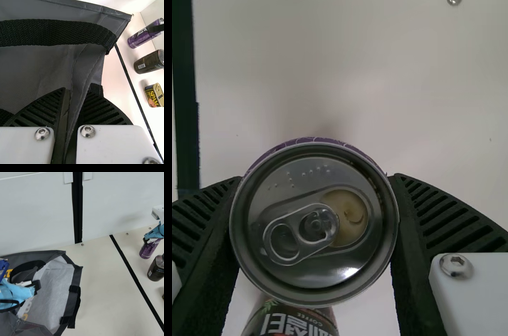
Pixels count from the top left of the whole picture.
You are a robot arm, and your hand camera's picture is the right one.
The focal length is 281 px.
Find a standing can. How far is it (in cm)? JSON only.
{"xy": [309, 275], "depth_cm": 9.0}
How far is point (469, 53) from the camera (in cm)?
24.6
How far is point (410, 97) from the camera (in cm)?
24.4
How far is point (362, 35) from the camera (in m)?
0.236
